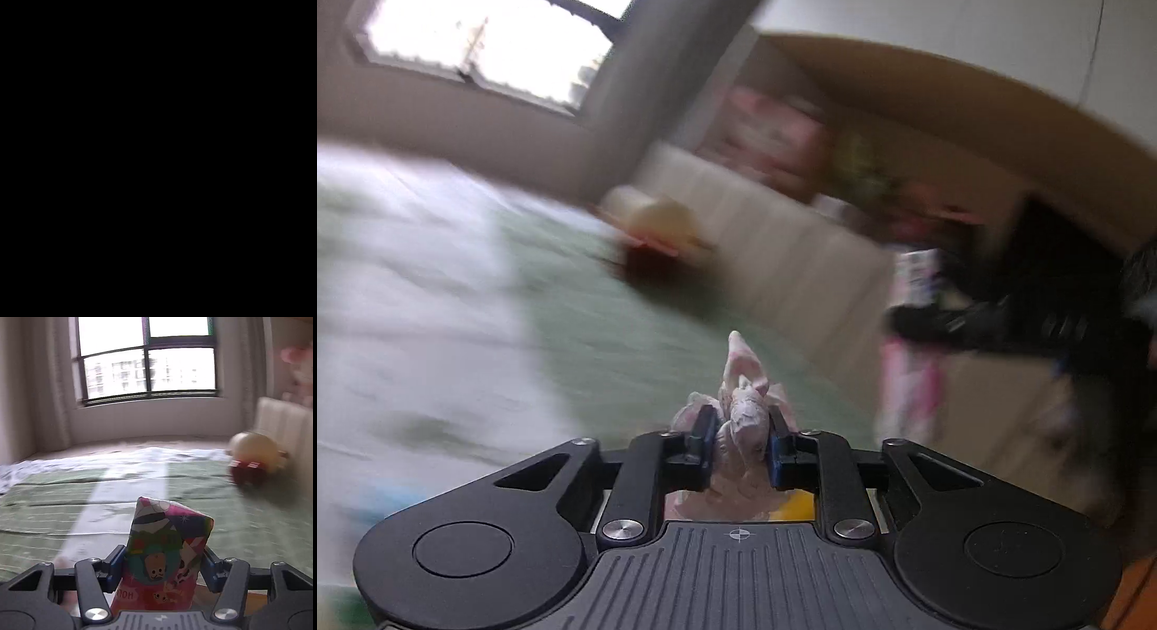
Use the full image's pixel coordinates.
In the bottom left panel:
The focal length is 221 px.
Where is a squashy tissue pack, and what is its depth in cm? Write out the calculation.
Pixel: (167, 558)
Edges: (125, 552), (200, 570)
Apparent span = √((200 - 125)² + (570 - 552)²) = 77 px
True span ≈ 4.3 cm
Distance from the camera = focal length · true span / apparent span = 221 · 4.3 / 77 = 12.3 cm
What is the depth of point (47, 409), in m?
1.889
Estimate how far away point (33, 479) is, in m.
1.071
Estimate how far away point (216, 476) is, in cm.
93.7
